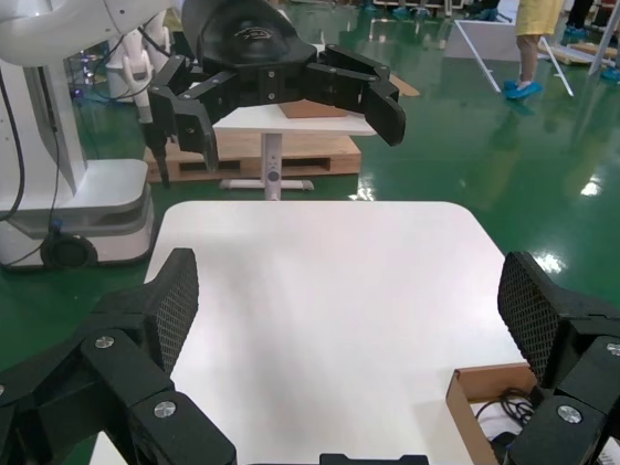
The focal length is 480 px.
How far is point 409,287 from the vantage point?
71.7 cm

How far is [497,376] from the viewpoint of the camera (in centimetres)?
52.7

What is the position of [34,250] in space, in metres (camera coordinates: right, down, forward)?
(-1.032, 0.067, 1.825)

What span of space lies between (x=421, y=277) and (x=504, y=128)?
296.9 cm

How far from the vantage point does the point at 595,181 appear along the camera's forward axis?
269.4 centimetres

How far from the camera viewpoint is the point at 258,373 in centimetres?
59.0

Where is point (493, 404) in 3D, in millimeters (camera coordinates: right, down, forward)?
(207, 195, 535)

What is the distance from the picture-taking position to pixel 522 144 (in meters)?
3.121

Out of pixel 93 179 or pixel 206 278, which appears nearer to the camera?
pixel 206 278

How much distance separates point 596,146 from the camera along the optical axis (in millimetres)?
3102

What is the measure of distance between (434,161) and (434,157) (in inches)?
2.79

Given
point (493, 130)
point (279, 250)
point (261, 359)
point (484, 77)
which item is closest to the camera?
point (261, 359)

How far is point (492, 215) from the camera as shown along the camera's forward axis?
7.821ft

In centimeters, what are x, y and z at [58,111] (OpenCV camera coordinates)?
(-85.5, -41.3, 165.3)

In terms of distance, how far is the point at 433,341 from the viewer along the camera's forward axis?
2.056ft

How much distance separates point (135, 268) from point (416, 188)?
1.499 metres

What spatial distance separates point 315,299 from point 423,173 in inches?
86.39

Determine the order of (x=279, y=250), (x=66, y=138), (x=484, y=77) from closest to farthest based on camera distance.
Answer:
(x=279, y=250)
(x=66, y=138)
(x=484, y=77)

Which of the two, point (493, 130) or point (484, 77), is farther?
point (484, 77)

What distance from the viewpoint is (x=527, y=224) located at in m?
2.308

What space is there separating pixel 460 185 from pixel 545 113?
58.52 inches

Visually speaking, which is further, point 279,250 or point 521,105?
point 521,105

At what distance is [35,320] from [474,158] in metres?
2.440
